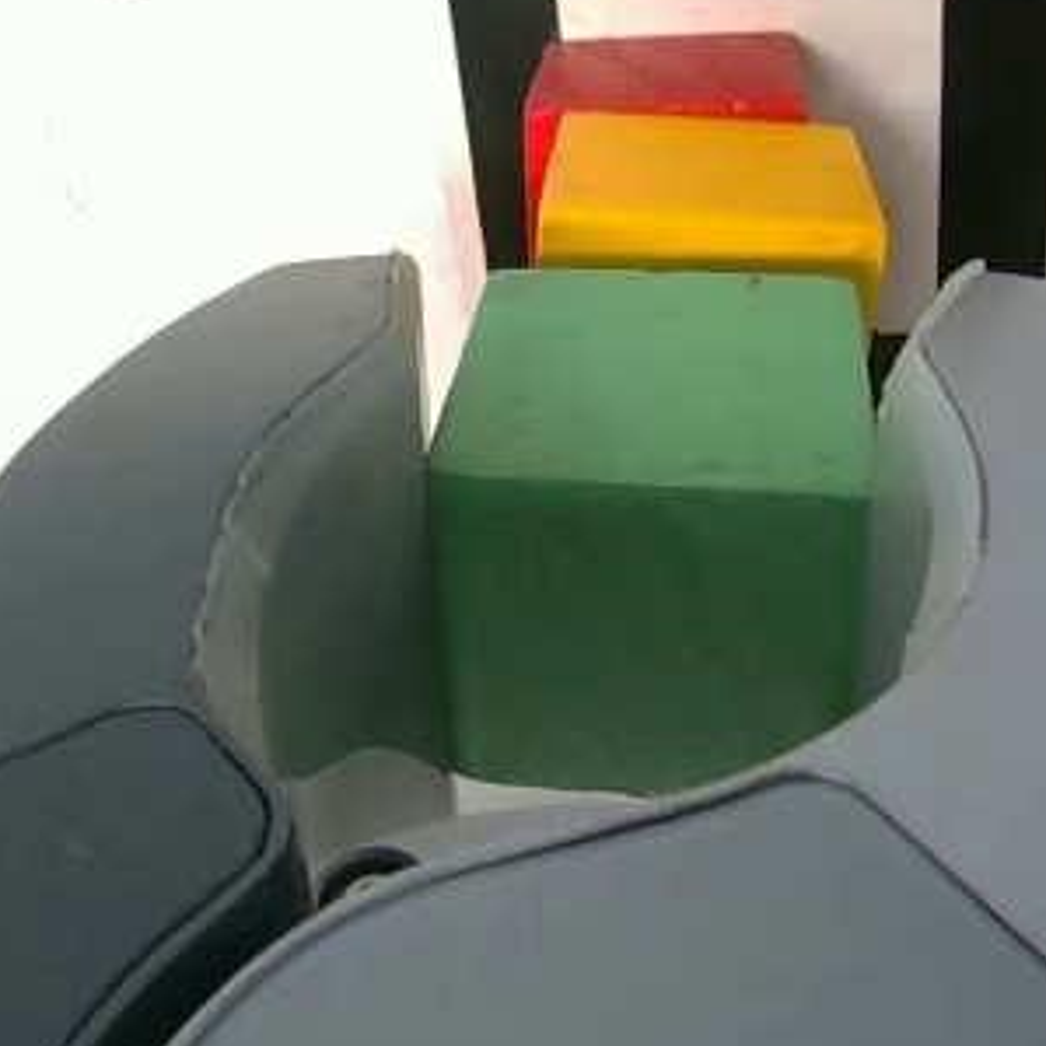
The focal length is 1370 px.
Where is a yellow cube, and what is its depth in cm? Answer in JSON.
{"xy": [652, 194], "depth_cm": 16.3}
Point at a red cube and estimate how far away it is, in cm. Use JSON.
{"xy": [746, 78], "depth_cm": 20.5}
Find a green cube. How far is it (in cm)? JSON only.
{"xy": [722, 509], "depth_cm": 11.6}
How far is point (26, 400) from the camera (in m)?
0.285
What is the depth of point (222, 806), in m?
0.070
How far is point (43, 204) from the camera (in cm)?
26.2
